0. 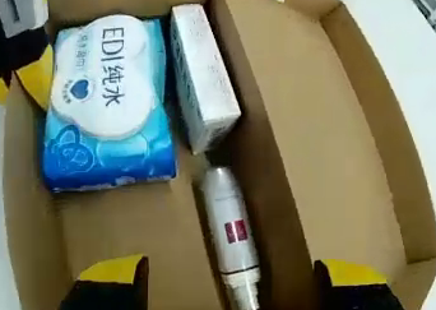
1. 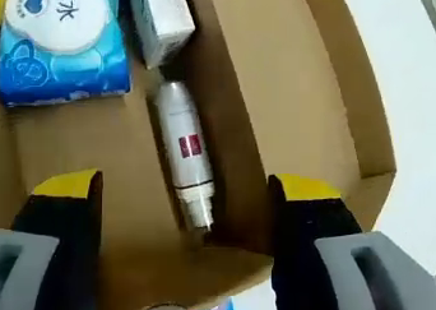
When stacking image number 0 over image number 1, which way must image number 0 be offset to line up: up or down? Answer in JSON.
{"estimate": "up"}
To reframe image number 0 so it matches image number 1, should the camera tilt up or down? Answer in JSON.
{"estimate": "down"}
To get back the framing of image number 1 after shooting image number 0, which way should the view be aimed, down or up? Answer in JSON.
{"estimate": "down"}
